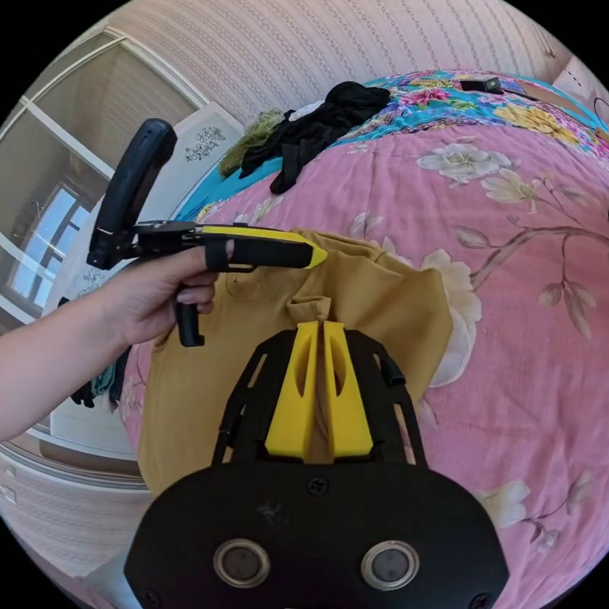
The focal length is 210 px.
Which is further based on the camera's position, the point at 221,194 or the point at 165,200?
the point at 165,200

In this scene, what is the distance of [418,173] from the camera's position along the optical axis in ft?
0.684

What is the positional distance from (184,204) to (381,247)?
1.303 metres

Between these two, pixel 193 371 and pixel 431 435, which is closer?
pixel 431 435

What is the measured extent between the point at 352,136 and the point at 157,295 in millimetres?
498

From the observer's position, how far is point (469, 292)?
0.129 m

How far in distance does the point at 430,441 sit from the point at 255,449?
0.383ft

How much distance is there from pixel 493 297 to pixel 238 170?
101.6 centimetres

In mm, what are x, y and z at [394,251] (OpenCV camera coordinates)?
(86, -53, 186)

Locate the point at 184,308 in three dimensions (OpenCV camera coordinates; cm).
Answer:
(-11.0, 0.2, 17.3)

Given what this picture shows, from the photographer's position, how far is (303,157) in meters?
0.379

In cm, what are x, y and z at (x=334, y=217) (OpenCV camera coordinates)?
(3.7, -11.3, 25.4)

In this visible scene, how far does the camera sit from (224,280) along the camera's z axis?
334mm

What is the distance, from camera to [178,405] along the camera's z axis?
0.838 ft

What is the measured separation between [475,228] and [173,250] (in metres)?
0.259

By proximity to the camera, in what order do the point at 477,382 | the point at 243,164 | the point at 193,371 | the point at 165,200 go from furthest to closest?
the point at 165,200 → the point at 243,164 → the point at 193,371 → the point at 477,382

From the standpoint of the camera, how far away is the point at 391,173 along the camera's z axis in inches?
9.24

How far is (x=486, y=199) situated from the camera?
14.4 centimetres

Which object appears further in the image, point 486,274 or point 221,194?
point 221,194

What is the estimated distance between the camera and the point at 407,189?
20.7 centimetres

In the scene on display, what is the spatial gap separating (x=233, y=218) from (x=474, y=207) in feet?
1.487

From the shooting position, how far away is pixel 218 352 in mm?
260

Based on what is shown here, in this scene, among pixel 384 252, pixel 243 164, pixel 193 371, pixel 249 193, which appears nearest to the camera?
pixel 384 252
